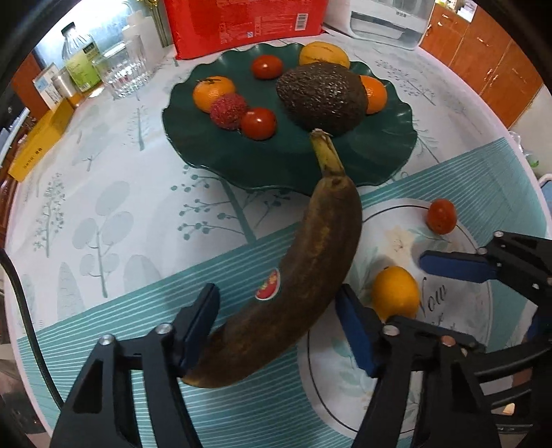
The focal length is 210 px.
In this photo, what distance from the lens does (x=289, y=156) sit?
0.507 ft

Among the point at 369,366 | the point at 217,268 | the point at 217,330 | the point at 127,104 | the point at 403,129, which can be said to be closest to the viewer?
the point at 369,366

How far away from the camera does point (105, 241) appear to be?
0.138 m

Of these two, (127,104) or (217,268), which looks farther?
(127,104)

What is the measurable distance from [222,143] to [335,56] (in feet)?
0.499

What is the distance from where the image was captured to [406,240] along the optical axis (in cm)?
14.0

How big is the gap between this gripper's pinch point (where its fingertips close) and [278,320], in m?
0.038

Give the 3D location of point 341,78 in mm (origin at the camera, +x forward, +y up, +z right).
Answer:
(117, 111, 47)

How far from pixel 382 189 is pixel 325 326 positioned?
114 millimetres

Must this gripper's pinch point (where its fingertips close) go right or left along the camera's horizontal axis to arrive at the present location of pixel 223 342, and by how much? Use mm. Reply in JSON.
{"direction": "left", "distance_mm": 25}

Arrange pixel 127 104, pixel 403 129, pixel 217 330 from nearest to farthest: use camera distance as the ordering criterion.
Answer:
1. pixel 217 330
2. pixel 403 129
3. pixel 127 104

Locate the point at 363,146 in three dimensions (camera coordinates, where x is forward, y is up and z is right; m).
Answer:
(0.159, 0.074, 0.075)

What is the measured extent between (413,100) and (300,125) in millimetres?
204

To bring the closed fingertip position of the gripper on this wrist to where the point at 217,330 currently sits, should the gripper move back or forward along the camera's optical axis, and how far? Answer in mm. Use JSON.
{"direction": "back", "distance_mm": 33}

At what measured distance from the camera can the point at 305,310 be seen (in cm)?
9.6

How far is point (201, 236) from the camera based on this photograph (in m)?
0.140

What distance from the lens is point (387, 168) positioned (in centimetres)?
13.4

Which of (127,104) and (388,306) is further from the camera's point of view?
(127,104)

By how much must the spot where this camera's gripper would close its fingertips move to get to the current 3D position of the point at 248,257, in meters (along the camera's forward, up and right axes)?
(0.005, 0.019, -0.017)

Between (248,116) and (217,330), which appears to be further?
(248,116)

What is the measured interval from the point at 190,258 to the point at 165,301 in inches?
1.37

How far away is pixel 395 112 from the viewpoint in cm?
16.5

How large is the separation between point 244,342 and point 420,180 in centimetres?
19.3

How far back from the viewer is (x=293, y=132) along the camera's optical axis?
0.539 ft

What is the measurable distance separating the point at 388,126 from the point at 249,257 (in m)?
0.174

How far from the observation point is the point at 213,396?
104 millimetres

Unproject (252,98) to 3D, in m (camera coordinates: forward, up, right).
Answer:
(0.180, 0.135, -0.022)
